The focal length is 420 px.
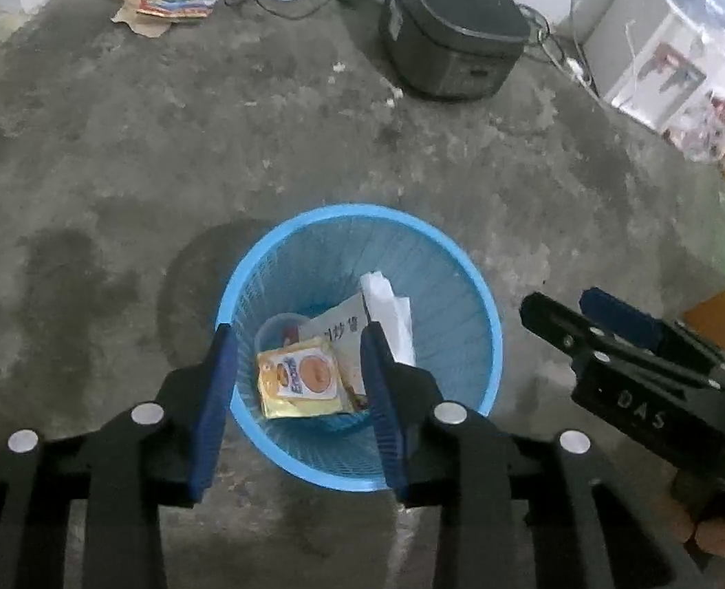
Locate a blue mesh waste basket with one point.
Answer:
(464, 304)

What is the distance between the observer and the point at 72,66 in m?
0.601

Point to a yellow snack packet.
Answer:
(299, 376)

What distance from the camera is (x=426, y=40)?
0.620 metres

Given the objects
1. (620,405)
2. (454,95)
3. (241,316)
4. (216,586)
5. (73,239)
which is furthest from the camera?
(454,95)

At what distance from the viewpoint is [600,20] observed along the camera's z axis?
902 millimetres

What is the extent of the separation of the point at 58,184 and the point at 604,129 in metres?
1.187

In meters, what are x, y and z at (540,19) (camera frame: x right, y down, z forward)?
(0.564, -0.769, 0.972)

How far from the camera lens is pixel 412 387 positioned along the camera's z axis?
0.330 ft

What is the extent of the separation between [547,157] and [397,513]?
709mm

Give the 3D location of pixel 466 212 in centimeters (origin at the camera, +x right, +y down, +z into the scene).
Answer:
(17.6, -13.3, 68.7)

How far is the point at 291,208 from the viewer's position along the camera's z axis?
61.7 centimetres

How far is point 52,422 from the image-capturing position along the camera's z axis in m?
0.442

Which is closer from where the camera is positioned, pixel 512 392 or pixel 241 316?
pixel 241 316

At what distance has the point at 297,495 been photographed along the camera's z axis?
501 mm

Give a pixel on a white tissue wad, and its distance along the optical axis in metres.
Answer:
[388, 307], 0.449 metres

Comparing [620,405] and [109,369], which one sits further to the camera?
[109,369]

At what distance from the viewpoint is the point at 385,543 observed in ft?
1.664

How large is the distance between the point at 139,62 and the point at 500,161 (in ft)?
2.380

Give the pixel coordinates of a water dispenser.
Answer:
[657, 56]

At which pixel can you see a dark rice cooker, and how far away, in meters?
(450, 29), 0.572 meters

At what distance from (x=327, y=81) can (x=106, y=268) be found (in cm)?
51.2
